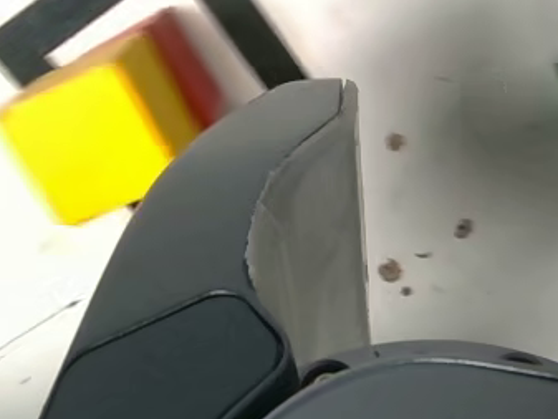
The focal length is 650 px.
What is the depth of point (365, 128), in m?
0.276
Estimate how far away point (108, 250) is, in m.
0.286
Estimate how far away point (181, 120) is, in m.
0.205
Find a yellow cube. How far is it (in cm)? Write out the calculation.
Location: (98, 128)
Edges: (26, 173), (177, 90)
Apparent span = √((177 − 26)² + (173 − 90)²) = 172 px
Real span ≈ 5.1 cm
Depth = focal length × real span ÷ apparent span = 650 × 5.1 ÷ 172 = 19.3 cm
